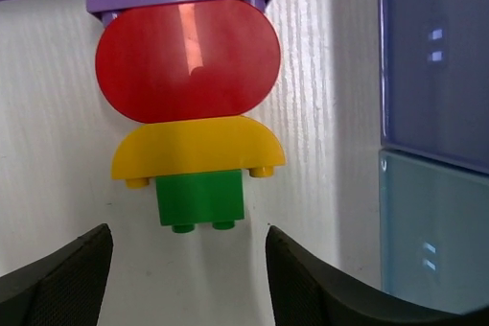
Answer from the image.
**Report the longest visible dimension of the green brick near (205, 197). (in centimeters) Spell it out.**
three centimetres

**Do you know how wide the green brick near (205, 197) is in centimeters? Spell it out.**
two centimetres

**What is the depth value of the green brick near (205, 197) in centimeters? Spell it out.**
fifteen centimetres

